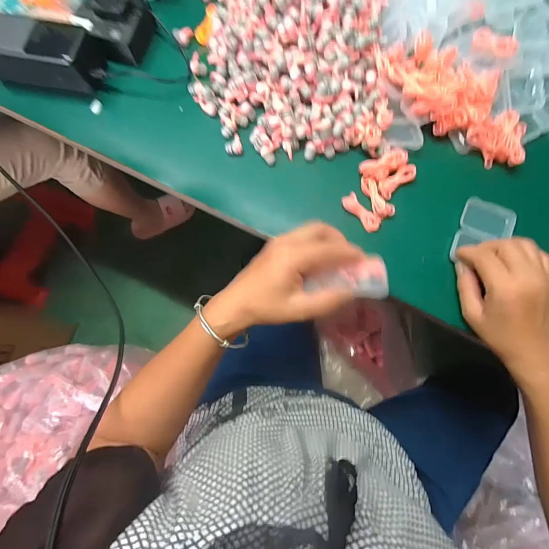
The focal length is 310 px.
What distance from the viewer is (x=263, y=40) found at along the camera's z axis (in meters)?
0.351

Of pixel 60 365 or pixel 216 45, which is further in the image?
pixel 60 365

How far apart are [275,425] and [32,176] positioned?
0.716 metres

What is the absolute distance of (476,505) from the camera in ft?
2.192

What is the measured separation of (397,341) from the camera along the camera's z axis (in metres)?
0.735

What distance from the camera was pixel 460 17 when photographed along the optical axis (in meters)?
0.340

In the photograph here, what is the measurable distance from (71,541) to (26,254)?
1029 millimetres

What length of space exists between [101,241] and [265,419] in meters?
0.932

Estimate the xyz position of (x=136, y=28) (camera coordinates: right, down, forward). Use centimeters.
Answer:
(-16.5, -29.4, 36.1)

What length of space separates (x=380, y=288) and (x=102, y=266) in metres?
1.014

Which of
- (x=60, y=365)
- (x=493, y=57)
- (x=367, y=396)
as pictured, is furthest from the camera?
(x=60, y=365)

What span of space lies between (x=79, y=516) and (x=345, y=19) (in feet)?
1.636

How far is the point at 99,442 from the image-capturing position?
0.919 feet

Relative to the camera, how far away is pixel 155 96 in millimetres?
374

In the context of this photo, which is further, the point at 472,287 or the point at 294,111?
the point at 294,111

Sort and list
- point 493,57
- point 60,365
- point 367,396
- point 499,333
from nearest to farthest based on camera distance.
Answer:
point 499,333 < point 493,57 < point 367,396 < point 60,365

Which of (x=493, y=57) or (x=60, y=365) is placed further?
(x=60, y=365)

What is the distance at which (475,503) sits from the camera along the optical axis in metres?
0.672

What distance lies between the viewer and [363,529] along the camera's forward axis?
0.225 metres

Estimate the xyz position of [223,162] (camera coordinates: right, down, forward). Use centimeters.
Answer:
(-6.0, -13.4, 36.1)

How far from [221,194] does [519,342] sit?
1.089 ft

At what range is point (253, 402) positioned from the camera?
1.284ft

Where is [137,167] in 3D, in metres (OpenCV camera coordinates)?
(-0.159, -0.125, 0.357)
